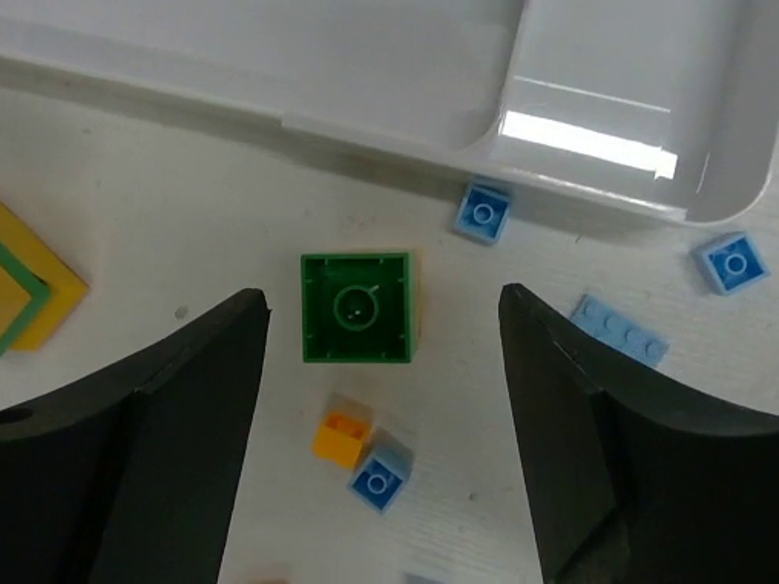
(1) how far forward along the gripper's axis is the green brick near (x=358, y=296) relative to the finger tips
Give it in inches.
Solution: 0.6 inches
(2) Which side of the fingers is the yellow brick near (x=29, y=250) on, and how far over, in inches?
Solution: left 5.0 inches
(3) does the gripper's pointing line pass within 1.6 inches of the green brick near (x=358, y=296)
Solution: yes
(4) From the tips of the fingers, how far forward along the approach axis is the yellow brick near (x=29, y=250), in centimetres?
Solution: 4.9 centimetres
